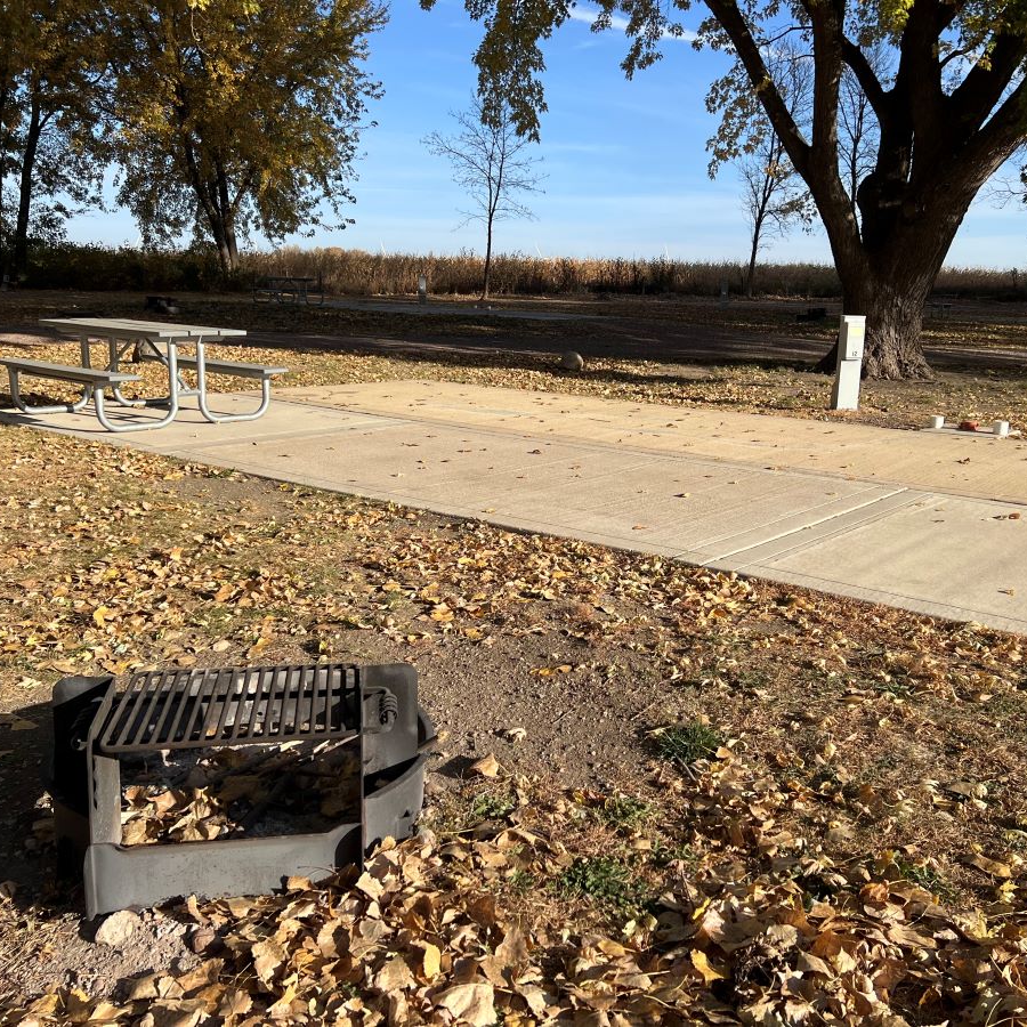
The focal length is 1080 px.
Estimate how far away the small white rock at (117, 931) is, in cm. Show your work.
Opposite edges: (97, 944), (136, 913)
Real size ≈ 12.6 cm
Apparent size = √((136 - 97)² + (944 - 913)²) = 50 px
Depth = focal length × real size / apparent size = 1080 × 12.6 / 50 = 272.2 cm
